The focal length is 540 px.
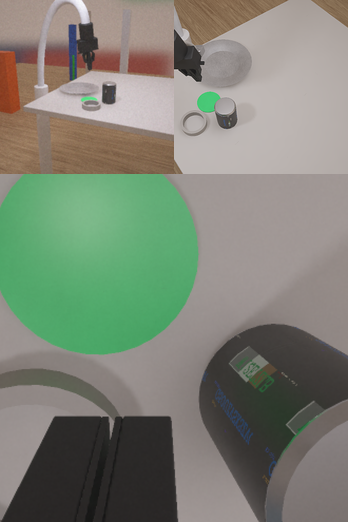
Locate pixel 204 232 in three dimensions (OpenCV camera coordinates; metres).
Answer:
(0.014, -0.055, 0.253)

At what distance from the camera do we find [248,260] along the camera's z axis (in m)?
0.260

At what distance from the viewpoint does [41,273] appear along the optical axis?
24.1cm

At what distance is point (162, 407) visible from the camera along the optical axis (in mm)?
273

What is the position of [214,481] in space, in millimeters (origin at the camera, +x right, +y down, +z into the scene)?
(22, 72, 289)

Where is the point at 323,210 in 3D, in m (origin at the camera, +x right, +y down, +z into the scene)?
(0.073, -0.067, 0.260)

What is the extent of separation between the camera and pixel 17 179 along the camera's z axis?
23.3 cm

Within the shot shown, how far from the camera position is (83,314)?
24.9 centimetres

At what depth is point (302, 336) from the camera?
241 millimetres

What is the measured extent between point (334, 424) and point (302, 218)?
12.8cm

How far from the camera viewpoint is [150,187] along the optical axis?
0.786ft

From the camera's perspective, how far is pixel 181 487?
28.6 centimetres

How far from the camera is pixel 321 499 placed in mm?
171
